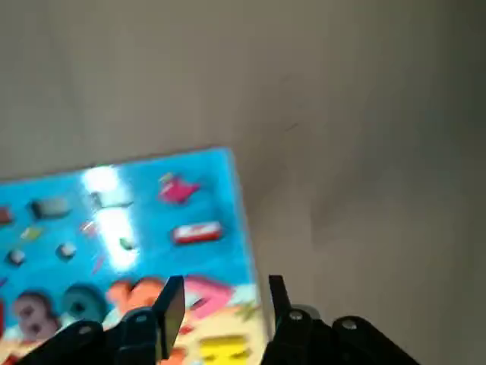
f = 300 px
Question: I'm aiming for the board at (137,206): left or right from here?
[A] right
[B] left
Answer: B

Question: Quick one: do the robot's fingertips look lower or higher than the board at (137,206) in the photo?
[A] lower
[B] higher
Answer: A

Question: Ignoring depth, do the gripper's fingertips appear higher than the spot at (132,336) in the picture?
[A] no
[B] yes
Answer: B

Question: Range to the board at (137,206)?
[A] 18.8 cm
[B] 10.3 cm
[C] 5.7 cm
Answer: A

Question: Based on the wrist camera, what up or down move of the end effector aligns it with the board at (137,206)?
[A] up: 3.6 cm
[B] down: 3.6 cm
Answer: A

